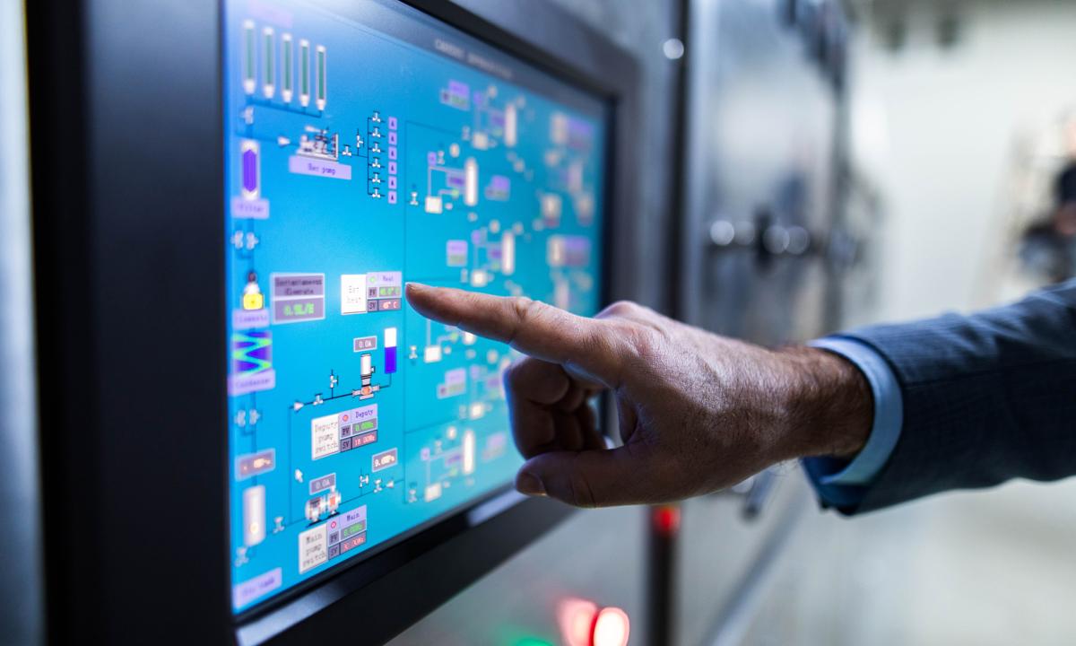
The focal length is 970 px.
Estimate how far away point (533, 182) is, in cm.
41.1
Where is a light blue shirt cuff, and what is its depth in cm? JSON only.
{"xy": [879, 431], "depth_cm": 42.4}
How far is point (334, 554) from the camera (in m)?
0.312
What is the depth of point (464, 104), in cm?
35.9
